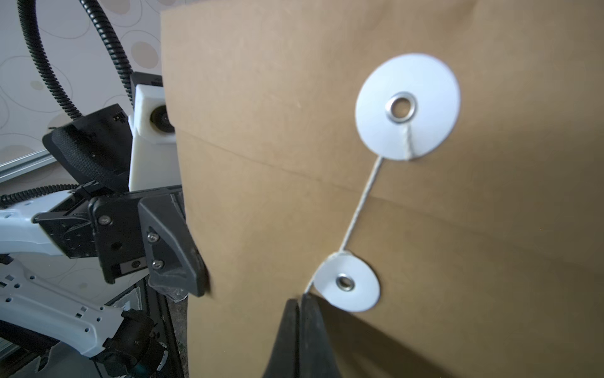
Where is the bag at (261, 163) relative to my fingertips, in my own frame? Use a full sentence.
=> Relative to the gripper's fingertips, the bag at (261, 163) is positioned 15 mm left, 60 mm up and 11 mm forward.
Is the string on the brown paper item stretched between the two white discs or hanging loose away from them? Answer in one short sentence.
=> The string is stretched between the two white discs.
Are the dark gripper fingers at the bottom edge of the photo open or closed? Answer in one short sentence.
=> The gripper fingers are closed, or very nearly so.
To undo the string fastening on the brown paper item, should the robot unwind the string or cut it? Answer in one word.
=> Unwind
